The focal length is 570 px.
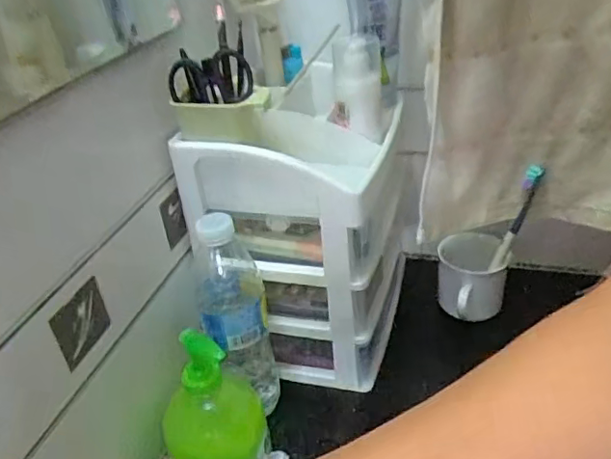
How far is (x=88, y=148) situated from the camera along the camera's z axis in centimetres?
50.0

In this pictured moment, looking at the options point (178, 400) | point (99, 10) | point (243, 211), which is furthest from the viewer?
point (99, 10)

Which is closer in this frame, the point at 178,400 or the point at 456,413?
the point at 456,413

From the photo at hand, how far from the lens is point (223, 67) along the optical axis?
493 mm

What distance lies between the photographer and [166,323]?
0.547 meters

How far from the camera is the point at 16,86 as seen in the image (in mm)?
638

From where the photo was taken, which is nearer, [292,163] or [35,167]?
[292,163]

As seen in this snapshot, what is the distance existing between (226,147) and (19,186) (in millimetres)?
213

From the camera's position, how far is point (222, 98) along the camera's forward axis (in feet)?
1.584

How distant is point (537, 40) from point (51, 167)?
43.9 centimetres

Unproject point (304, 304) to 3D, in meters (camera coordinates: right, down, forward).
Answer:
(-0.001, 0.077, 0.583)

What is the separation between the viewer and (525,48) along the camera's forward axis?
47.6 cm

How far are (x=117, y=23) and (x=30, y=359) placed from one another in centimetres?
39.6

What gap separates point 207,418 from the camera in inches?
17.98

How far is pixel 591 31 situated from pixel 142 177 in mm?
396

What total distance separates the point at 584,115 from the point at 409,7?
7.03 inches

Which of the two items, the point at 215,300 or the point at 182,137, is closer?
the point at 182,137

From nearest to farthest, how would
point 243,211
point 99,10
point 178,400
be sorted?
point 178,400
point 243,211
point 99,10

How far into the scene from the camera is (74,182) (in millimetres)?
526

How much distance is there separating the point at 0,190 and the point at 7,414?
0.201 metres

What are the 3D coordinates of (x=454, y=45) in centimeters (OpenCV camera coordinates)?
(12.3, -15.2, 46.8)

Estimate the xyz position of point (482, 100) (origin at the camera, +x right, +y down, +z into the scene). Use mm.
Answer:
(157, -114, 502)

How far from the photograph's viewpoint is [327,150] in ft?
1.831
